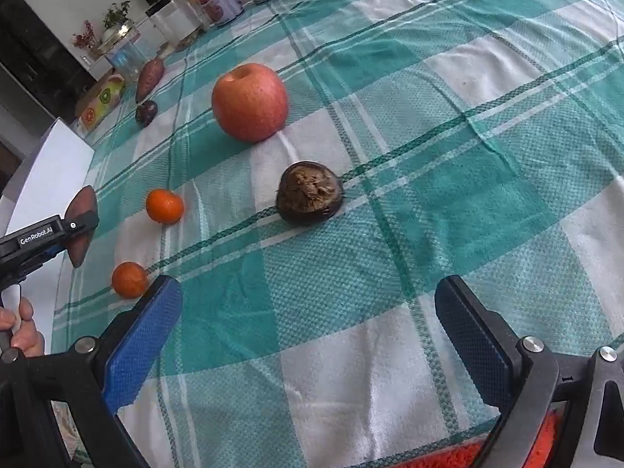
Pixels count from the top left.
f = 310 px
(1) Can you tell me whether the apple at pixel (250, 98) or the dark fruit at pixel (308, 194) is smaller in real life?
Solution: The dark fruit
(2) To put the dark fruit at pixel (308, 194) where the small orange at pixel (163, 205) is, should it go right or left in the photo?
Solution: Left
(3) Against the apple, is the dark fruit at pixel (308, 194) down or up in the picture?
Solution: Down
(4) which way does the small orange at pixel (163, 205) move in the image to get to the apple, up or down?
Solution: Up
